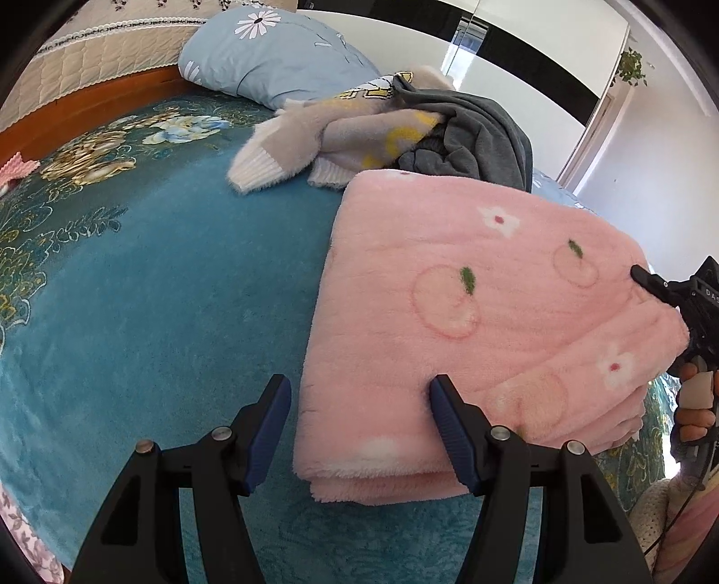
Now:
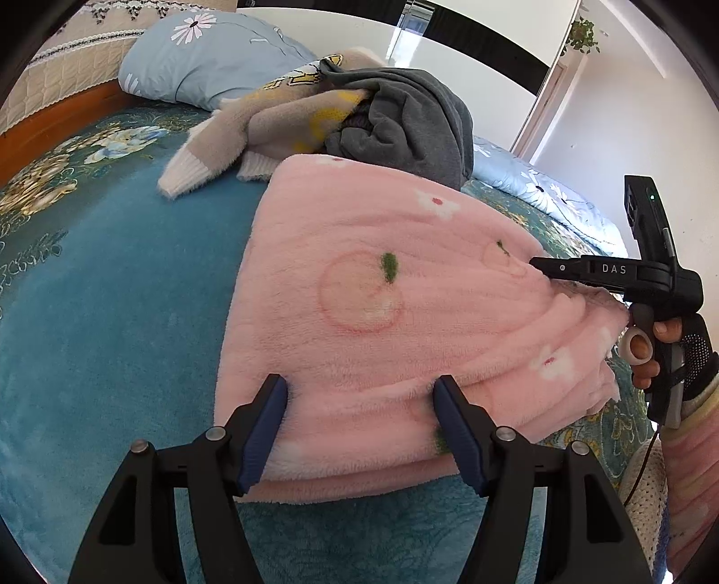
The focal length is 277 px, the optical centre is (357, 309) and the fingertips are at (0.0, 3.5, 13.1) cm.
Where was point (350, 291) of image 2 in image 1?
[437, 299]
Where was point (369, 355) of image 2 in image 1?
[454, 361]
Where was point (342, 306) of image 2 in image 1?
[432, 311]
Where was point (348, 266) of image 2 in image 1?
[433, 277]
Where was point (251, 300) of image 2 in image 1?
[338, 304]
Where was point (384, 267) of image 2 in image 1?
[464, 280]
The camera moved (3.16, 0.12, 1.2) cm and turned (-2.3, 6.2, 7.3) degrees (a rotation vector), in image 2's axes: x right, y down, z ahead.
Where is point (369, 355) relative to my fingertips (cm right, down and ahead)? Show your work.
Match in image 1: (454, 361)
Lens distortion: too large to triangulate
Depth: about 12.0 cm
Right of the camera = (x - centre x) * depth / focal length = (369 - 357) * 12.0 / 277 = 0.5 cm
Down from the camera = (y - centre y) * depth / focal length = (355 - 309) * 12.0 / 277 = 2.0 cm
From the fingertips = (right, down, depth) - fingertips = (0.5, 2.0, 12.0) - (0.0, 3.5, 13.1) = (0.5, -1.5, -1.1) cm
Would closing now pinch that exact spot? maybe
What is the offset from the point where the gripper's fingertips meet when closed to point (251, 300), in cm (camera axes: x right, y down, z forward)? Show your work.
Match in image 1: (338, 304)
Lens distortion: too large to triangulate
Depth: about 13.0 cm
Right of the camera: about -5.3 cm
Down from the camera: about -0.4 cm
From the fingertips = (right, down, depth) - fingertips = (-5.3, -0.4, 13.0) - (0.0, 3.5, 13.1) = (-5.3, -3.9, -0.1) cm
Would closing now pinch that exact spot? no
